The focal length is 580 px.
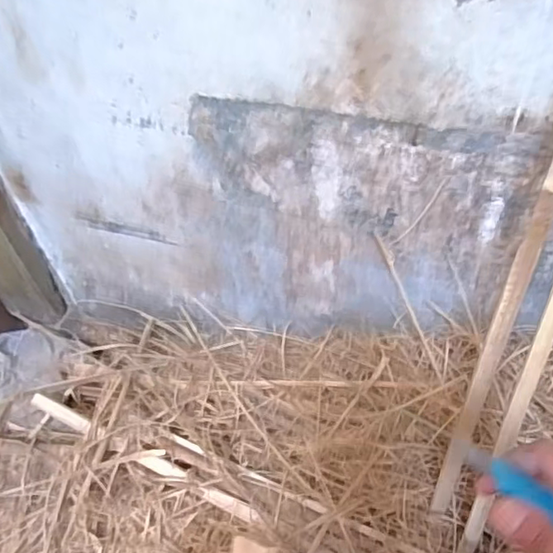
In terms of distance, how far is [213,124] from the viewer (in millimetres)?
882

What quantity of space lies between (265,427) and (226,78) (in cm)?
54.4

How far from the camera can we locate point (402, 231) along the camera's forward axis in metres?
0.88

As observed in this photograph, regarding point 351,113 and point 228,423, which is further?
point 228,423

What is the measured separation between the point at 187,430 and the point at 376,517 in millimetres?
360

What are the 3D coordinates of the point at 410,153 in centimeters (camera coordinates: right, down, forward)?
(18.3, -15.3, 79.4)

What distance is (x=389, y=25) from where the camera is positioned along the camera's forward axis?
70.2 centimetres

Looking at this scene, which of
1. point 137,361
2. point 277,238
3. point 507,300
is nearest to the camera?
point 507,300

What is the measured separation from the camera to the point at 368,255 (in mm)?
938

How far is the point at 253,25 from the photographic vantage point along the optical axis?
762mm

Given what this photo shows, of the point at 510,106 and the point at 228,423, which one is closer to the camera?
the point at 510,106

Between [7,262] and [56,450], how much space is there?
358 mm

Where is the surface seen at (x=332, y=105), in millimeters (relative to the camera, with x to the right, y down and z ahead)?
(80, -204, 791)

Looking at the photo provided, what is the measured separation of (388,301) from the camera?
974 millimetres

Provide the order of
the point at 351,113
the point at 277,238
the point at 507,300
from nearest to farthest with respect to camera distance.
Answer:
the point at 507,300, the point at 351,113, the point at 277,238

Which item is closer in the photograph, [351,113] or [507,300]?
[507,300]

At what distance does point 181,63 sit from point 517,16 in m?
0.41

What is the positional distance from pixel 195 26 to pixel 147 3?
58mm

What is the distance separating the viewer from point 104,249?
3.819 feet

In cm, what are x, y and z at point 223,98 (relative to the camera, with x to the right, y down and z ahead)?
(-5.9, -21.9, 84.7)

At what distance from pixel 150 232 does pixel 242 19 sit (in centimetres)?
42.9

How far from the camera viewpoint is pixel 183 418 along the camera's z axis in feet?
3.29

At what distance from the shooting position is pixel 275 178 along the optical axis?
0.90 metres
